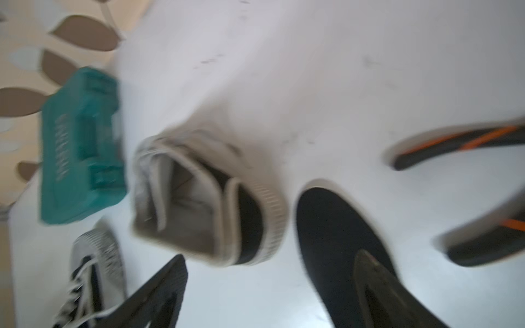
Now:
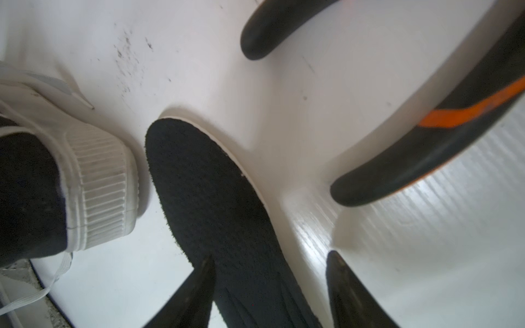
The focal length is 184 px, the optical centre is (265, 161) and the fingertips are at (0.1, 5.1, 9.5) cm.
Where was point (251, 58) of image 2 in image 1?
[393, 169]
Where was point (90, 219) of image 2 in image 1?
[271, 244]
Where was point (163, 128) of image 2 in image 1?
[318, 193]
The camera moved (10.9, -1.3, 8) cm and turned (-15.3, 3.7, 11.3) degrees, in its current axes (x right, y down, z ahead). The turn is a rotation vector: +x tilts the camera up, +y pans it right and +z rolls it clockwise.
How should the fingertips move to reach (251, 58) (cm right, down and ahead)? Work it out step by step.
In image 1: (393, 169)
Lens distortion: small
With the camera's turn undone = (393, 169) rotated by (15.3, -3.7, -11.3) degrees = (375, 96)
Parallax in x = 375 − 251 = 124 px
Pixels from centre = 375 − 265 = 110 px
Depth = (focal length × move right − pixels from centre × move ahead) / parallax = (184 × 10.9 − 110 × 8) / 124 = (2005.6 − 880) / 124 = 1125.6 / 124 = 9.1 cm
Right of the camera ≈ -0.7 cm
Down from the camera ≈ -4.8 cm
Offset = (right, down, depth) − fingertips = (-0.7, -4.8, 9.1) − (0.1, 5.1, 9.5) = (-0.8, -9.9, -0.4) cm
Between the fingers? no
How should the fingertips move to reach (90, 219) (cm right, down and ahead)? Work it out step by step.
In image 1: (271, 244)
Lens distortion: small
With the camera's turn undone = (271, 244) rotated by (15.3, -3.7, -11.3) degrees = (269, 189)
Parallax in x = 269 − 90 = 179 px
Pixels from centre = 269 − 265 = 4 px
Depth = (focal length × move right − pixels from centre × move ahead) / parallax = (184 × 10.9 − 4 × 8) / 179 = (2005.6 − 32) / 179 = 1973.6 / 179 = 11.0 cm
Right of the camera ≈ -10.5 cm
Down from the camera ≈ 3.3 cm
Offset = (right, down, depth) − fingertips = (-10.5, 3.3, 11.0) − (0.1, 5.1, 9.5) = (-10.6, -1.8, 1.5) cm
Between the fingers? no
